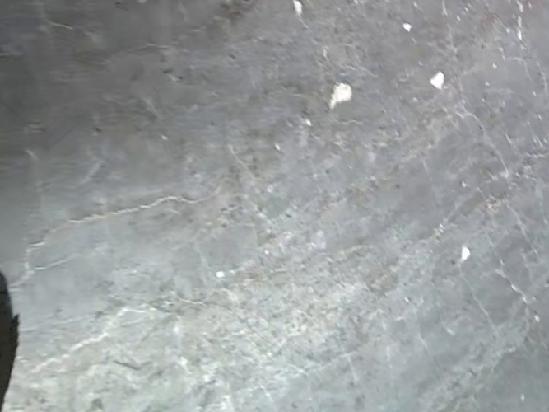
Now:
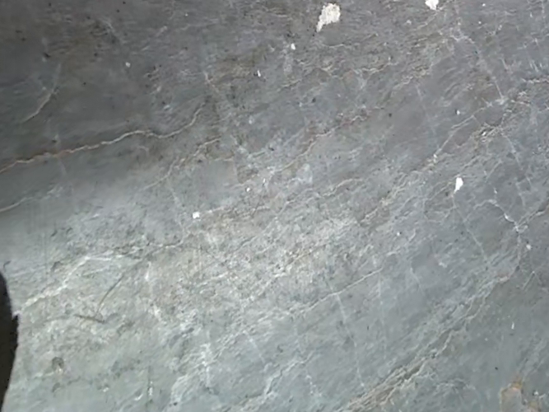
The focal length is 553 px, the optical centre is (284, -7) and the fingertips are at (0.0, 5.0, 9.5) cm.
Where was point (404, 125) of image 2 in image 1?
[411, 195]
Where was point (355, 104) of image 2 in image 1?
[365, 175]
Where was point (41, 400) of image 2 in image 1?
out of view
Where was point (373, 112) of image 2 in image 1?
[382, 183]
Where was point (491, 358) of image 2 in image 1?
out of view
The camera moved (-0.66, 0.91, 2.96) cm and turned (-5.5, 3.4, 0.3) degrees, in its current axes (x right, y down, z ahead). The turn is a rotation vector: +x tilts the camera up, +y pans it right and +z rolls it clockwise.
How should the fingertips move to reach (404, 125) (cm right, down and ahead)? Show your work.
In image 1: (411, 195)
Lens distortion: small
With the camera's turn undone = (411, 195) rotated by (5.5, -3.4, -0.3) degrees = (375, 134)
Shift in x = 375 - 404 = -29 px
Pixels from centre = 375 - 284 = 91 px
Depth = (focal length × move right - pixels from centre × move ahead) / shift = (553 × (-0.66) - 91 × 2.96) / (-29) = (-364.98 - 269.36) / (-29) = -634.34 / (-29) = 21.9 cm
Right of the camera ≈ 4.7 cm
Down from the camera ≈ 4.9 cm
From the fingertips = (right, down, depth) - fingertips = (4.7, 4.9, 21.9) - (0.0, 5.0, 9.5) = (4.7, -0.1, 12.4) cm
Would closing now pinch that exact spot? no
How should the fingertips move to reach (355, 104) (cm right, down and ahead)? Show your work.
In image 1: (365, 175)
Lens distortion: small
With the camera's turn undone = (365, 175) rotated by (5.5, -3.4, -0.3) degrees = (331, 116)
Shift in x = 331 - 355 = -24 px
Pixels from centre = 331 - 284 = 47 px
Depth = (focal length × move right - pixels from centre × move ahead) / shift = (553 × (-0.66) - 47 × 2.96) / (-24) = (-364.98 - 139.12) / (-24) = -504.1 / (-24) = 21.0 cm
Right of the camera ≈ 2.7 cm
Down from the camera ≈ 3.9 cm
From the fingertips = (right, down, depth) - fingertips = (2.7, 3.9, 21.0) - (0.0, 5.0, 9.5) = (2.7, -1.1, 11.5) cm
Would closing now pinch that exact spot? no
